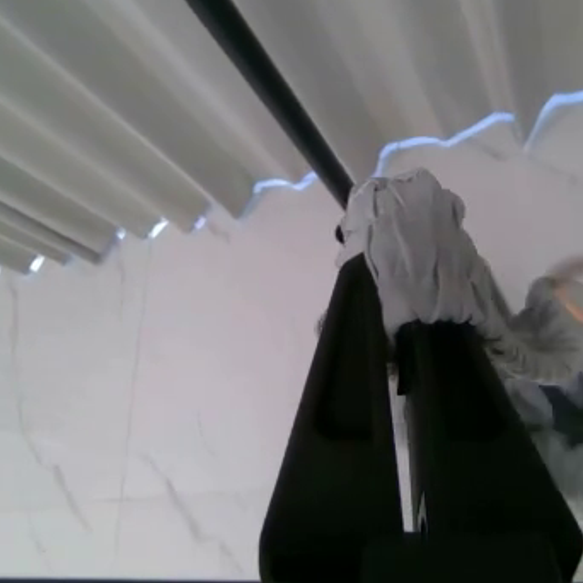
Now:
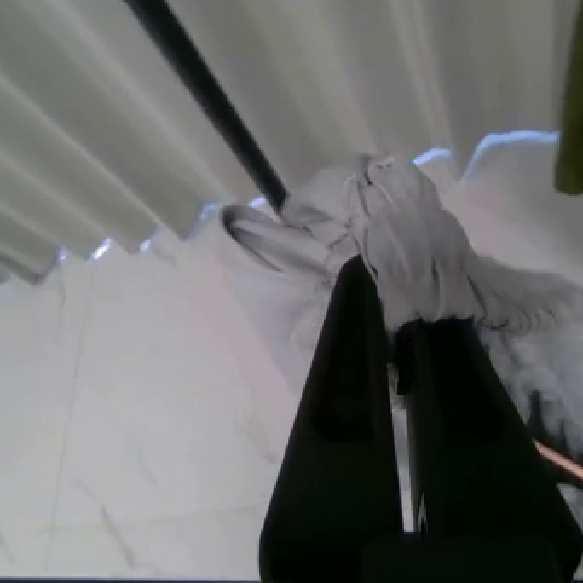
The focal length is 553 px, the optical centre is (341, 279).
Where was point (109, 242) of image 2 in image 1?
[165, 222]
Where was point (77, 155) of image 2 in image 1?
[131, 136]
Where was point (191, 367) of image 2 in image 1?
[248, 345]
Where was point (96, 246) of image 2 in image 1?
[152, 225]
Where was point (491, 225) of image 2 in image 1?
[557, 196]
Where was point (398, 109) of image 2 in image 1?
[456, 75]
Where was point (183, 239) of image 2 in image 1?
[236, 217]
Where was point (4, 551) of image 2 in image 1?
[78, 519]
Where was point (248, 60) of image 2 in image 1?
[297, 30]
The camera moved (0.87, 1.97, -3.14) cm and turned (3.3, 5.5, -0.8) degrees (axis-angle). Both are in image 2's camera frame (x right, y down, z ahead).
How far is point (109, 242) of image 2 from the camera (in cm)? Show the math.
Same point in image 1: (165, 222)
Lens distortion: small
Corrected for the turn = (165, 222) rotated by (-3.3, -5.5, 0.8) degrees = (106, 250)
Parallax in y = 250 - 242 = 8 px, too small to triangulate
Estimated depth: about 168.9 cm
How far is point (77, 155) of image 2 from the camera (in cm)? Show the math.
Same point in image 1: (131, 136)
Lens distortion: small
Corrected for the turn = (131, 136) rotated by (-3.3, -5.5, 0.8) degrees = (73, 161)
Parallax in y = 161 - 155 = 6 px, too small to triangulate
Estimated depth: about 130.9 cm
